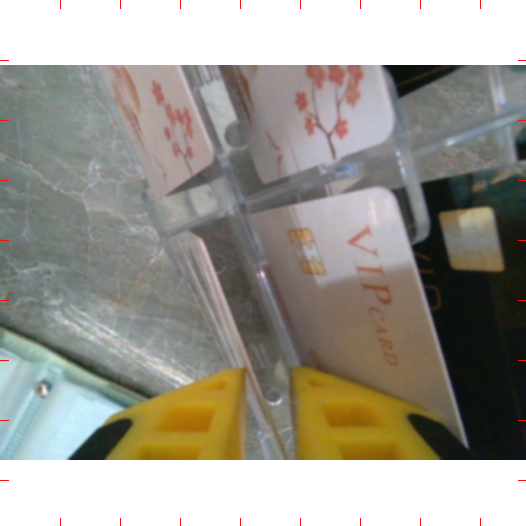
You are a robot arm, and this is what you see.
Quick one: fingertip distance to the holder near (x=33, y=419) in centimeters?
Something like 11.0 cm.
